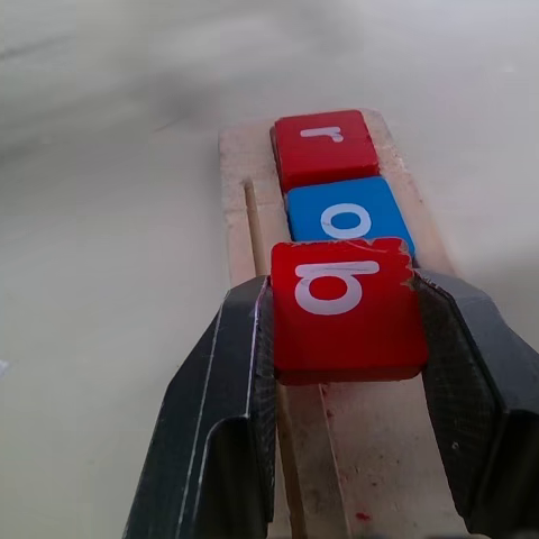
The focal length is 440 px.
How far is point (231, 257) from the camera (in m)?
0.129
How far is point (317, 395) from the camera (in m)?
0.105
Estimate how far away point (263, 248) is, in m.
0.130
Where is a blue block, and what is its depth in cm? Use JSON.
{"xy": [353, 208], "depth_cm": 13.1}
